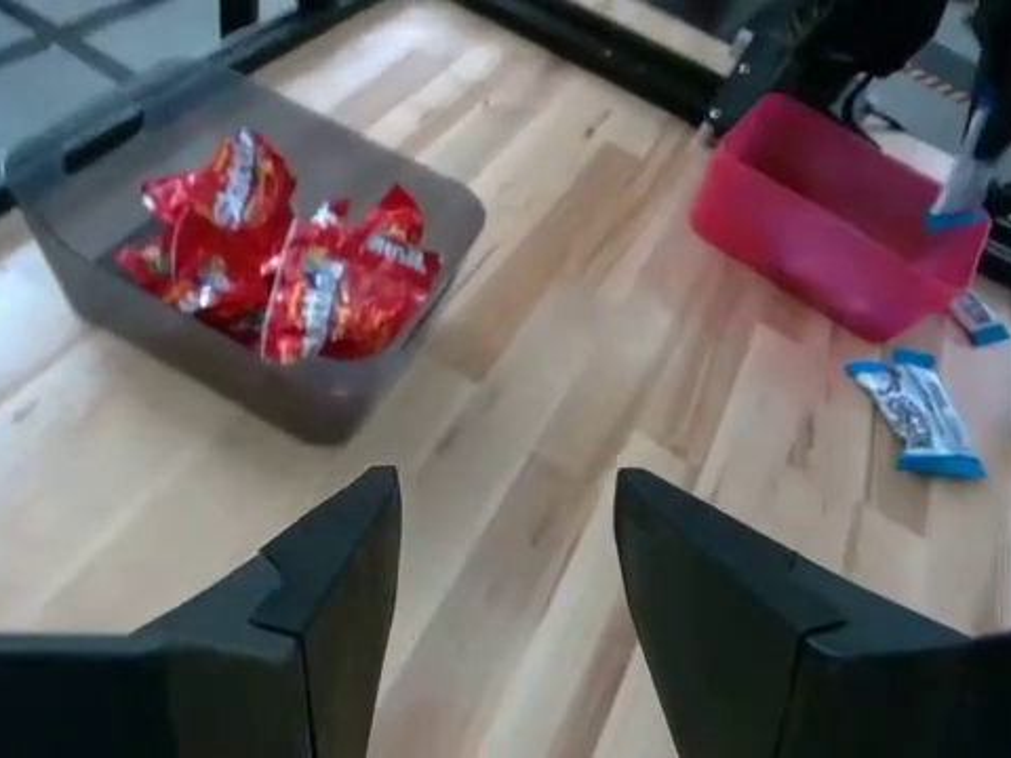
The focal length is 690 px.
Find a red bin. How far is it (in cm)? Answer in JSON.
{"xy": [811, 207], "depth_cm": 44.9}
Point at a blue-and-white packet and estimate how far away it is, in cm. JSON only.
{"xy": [900, 380], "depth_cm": 44.4}
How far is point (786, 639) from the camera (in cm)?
6.2
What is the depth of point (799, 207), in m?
0.45
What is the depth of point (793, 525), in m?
0.38
